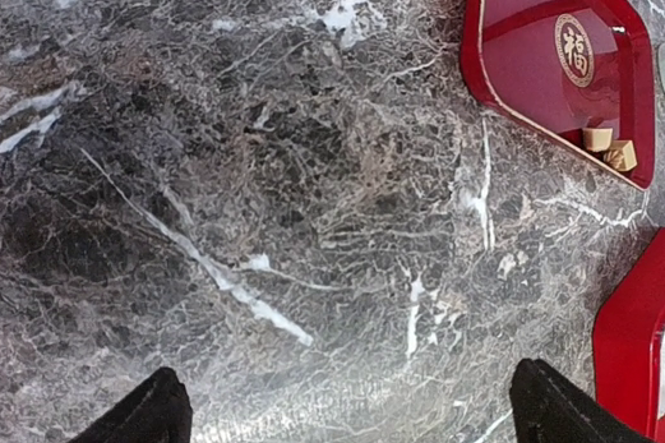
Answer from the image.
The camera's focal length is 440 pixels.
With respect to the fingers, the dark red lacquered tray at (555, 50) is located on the right.
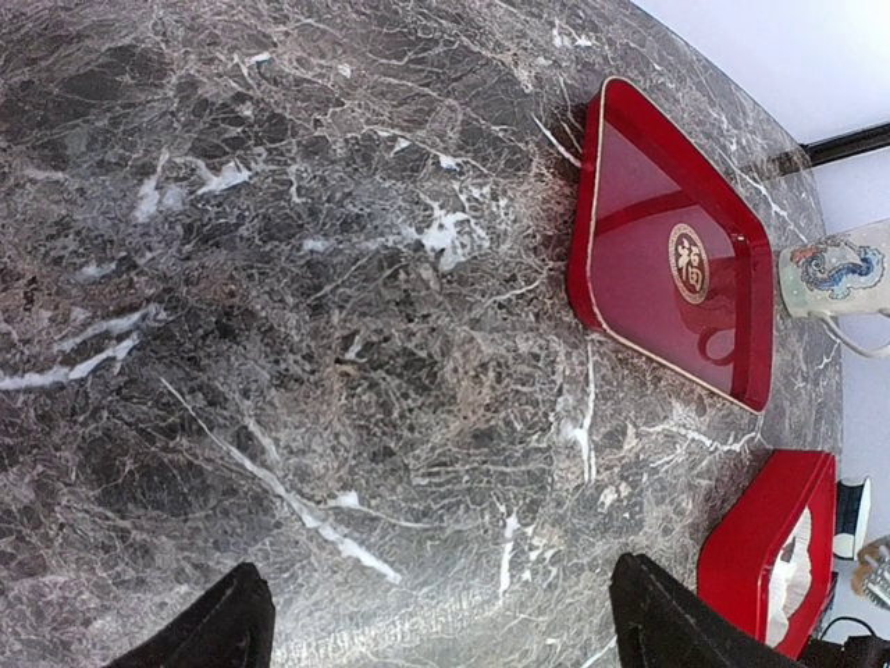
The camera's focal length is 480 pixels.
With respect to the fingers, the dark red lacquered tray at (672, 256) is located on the right.
